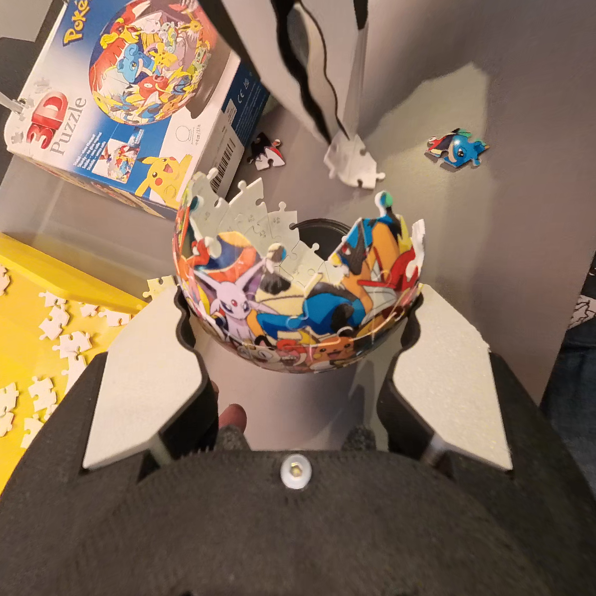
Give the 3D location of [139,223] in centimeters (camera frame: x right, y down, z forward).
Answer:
(-15.8, -7.5, 25.0)

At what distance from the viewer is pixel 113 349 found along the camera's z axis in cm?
8.2

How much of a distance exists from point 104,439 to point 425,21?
0.34 metres

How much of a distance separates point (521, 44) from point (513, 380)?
0.891ft

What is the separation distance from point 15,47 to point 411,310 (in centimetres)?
57.0

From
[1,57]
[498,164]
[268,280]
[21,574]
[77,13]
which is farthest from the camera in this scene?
[1,57]

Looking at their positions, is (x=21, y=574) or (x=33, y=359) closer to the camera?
(x=21, y=574)

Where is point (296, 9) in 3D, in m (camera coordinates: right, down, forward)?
(-0.001, -0.186, 0.162)

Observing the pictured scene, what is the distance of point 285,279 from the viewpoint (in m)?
0.07

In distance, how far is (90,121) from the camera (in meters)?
0.21

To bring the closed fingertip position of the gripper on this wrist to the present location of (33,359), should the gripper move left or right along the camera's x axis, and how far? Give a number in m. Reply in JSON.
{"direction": "left", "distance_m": 0.270}

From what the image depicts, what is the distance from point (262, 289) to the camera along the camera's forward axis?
7.7 centimetres

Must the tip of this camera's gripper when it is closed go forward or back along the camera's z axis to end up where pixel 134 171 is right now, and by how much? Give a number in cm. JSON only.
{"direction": "forward", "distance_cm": 5.3}

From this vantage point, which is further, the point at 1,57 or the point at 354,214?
the point at 1,57

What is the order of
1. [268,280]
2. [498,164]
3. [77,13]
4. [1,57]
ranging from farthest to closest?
[1,57]
[77,13]
[498,164]
[268,280]

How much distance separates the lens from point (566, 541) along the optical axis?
0.143 feet

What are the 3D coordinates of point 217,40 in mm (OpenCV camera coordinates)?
(-62, -199, 194)

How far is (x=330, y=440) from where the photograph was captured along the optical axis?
19.0 cm

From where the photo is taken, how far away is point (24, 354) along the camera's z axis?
0.26 meters

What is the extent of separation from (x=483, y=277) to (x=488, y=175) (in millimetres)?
78

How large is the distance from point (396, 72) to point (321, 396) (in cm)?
27.5

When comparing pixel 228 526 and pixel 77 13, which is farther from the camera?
pixel 77 13

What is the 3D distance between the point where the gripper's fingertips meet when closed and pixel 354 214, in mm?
97

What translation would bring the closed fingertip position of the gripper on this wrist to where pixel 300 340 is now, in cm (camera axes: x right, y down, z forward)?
(0.1, 2.5, -5.9)

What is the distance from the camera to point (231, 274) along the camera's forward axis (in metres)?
0.08

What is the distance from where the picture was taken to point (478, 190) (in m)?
0.19
